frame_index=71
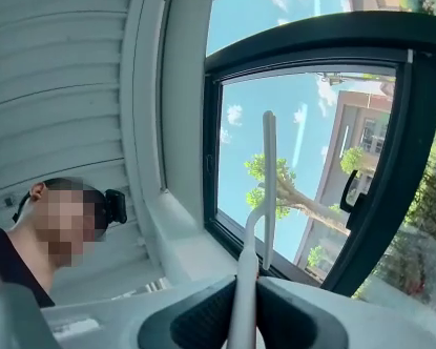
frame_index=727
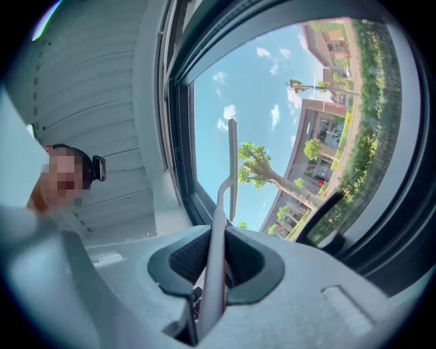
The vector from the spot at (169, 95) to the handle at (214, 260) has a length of 0.656 metres.
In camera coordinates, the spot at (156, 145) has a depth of 1.080 metres.
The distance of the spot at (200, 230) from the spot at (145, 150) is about 1.420 metres.
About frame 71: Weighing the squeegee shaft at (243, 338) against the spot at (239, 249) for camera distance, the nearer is the squeegee shaft at (243, 338).
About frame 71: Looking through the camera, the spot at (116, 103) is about 1.322 metres away.
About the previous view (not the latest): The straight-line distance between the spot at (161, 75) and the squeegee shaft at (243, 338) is 1.486 metres.
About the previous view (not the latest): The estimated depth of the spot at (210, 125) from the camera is 0.781 metres.
